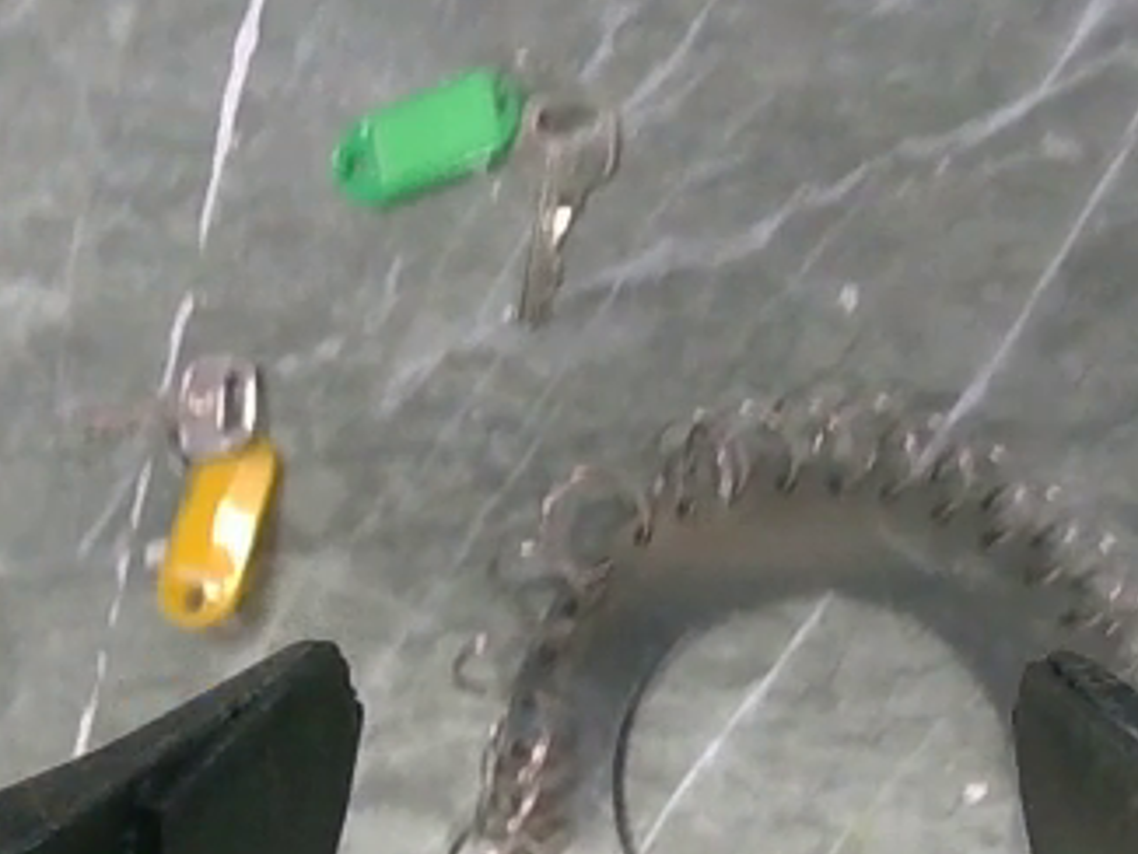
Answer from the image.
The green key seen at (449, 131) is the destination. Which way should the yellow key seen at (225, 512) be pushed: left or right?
right

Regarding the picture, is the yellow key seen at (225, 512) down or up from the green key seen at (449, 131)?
down

